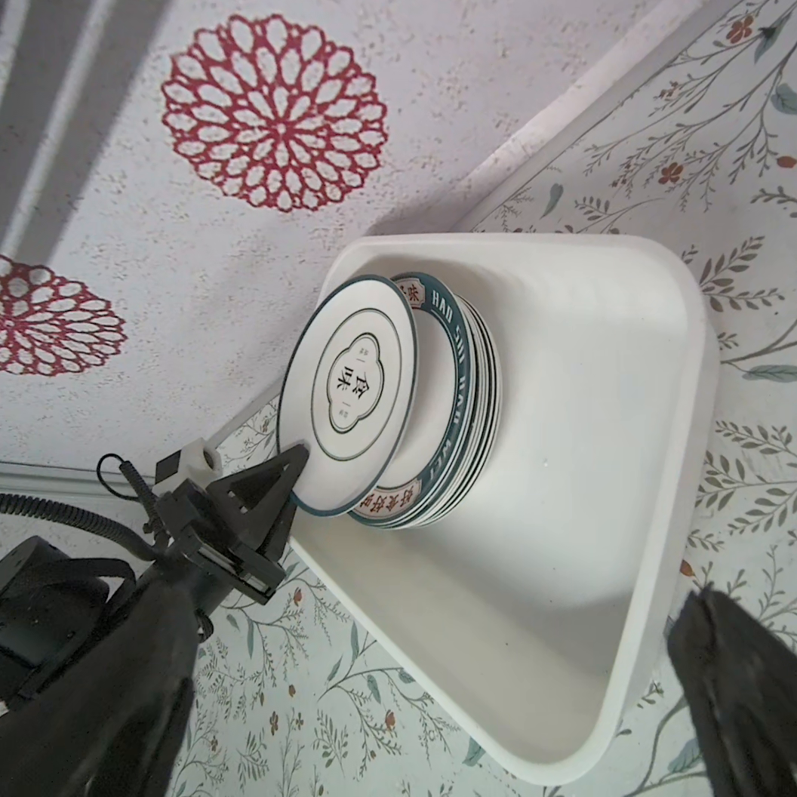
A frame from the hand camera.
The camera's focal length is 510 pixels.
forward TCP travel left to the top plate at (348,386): 295 millimeters
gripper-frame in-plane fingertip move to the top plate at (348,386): 84 millimeters to the left, then 135 millimeters down
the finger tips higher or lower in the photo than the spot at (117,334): lower
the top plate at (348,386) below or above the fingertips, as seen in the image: above
